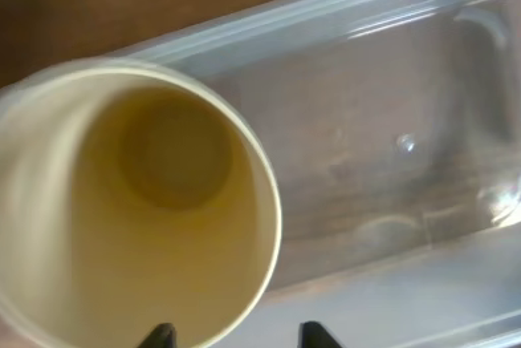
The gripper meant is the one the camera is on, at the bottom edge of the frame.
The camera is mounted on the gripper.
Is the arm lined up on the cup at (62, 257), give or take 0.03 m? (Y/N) N
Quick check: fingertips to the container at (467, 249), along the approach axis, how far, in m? 0.184 m
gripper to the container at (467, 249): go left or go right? right
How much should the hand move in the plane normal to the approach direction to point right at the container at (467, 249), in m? right by 0.159 m, down by 0.097 m
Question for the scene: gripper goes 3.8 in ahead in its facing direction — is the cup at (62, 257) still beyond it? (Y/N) N
